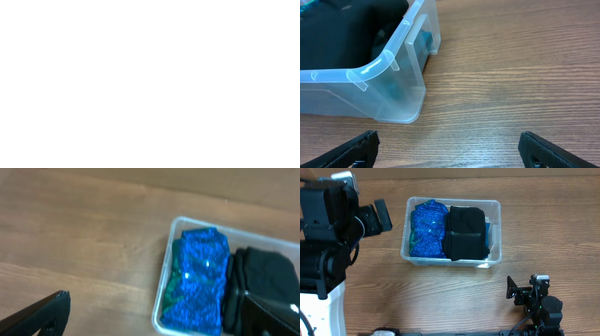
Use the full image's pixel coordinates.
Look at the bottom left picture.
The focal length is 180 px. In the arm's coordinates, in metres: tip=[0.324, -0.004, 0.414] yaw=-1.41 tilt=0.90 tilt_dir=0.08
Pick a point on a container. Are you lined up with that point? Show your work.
Container: pixel (163, 276)
Going straight down, the gripper lands at: (137, 318)
Error right in the image ~ 0.052 m
Error up in the image ~ 0.085 m
Image right, in the arm's axes = (cos(yaw), sin(yaw)) = (cos(-1.41), sin(-1.41)) = (0.160, -0.987)
Image up, in the arm's axes = (-sin(yaw), cos(yaw)) = (0.987, 0.160)
Move = error right * image right + error up * image up = 0.052 * (0.160, -0.987) + 0.085 * (0.987, 0.160) = (0.092, -0.038) m
Target = tip + move = (0.324, -0.004) + (0.092, -0.038) = (0.416, -0.042) m
Length of the move = sqrt(0.092**2 + (-0.038)**2) = 0.100 m
Lined up (within 0.02 m)? 0.100 >= 0.02, so no
